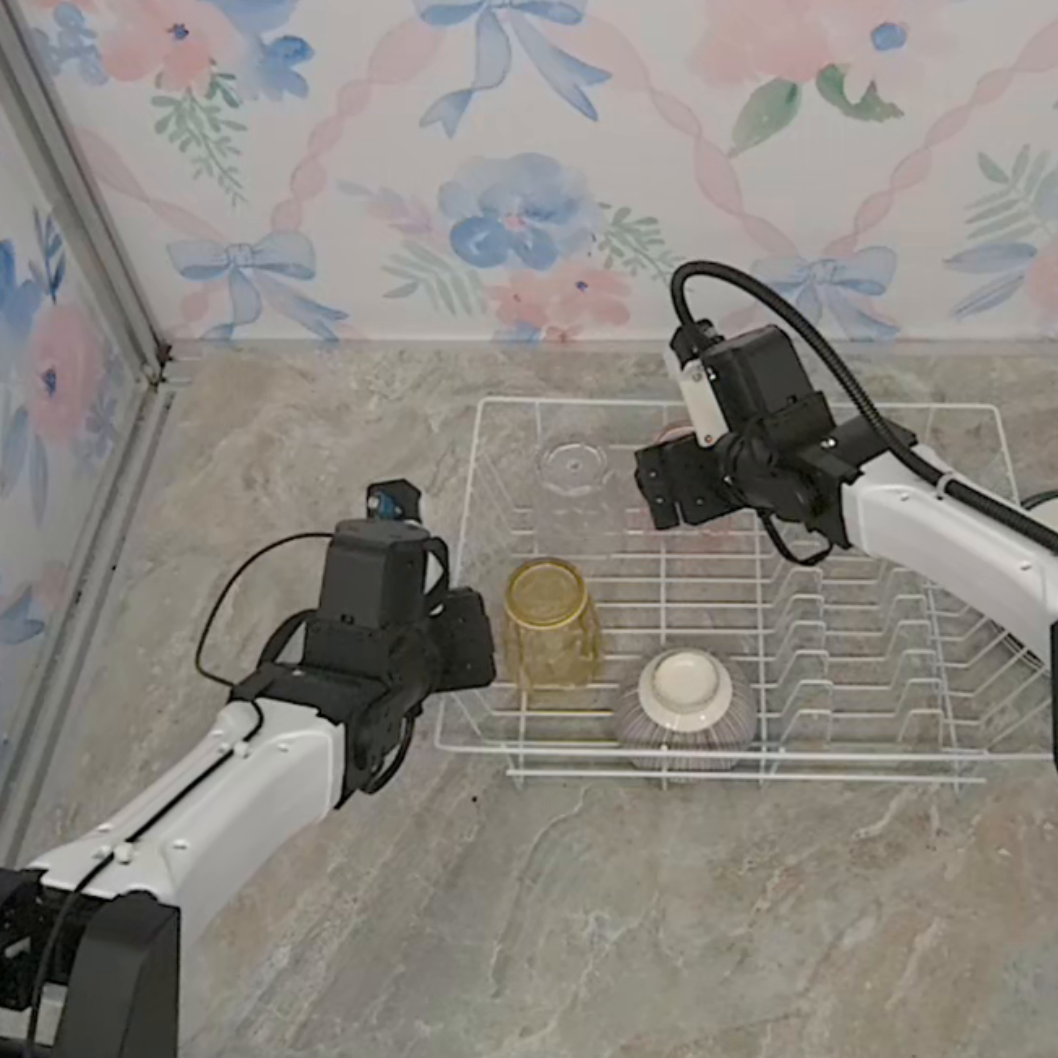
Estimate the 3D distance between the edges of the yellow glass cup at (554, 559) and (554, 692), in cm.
10.2
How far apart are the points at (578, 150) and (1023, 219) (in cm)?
42.6
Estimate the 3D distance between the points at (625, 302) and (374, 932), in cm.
64.0
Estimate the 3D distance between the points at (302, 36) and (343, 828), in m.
0.639
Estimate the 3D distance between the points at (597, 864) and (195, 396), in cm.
63.0
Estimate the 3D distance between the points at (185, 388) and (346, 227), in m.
0.236
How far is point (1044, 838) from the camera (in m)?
0.913
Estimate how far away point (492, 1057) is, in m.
0.815
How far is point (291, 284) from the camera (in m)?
1.203
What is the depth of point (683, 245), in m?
1.172
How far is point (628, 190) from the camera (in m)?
1.129
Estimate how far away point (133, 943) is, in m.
0.438
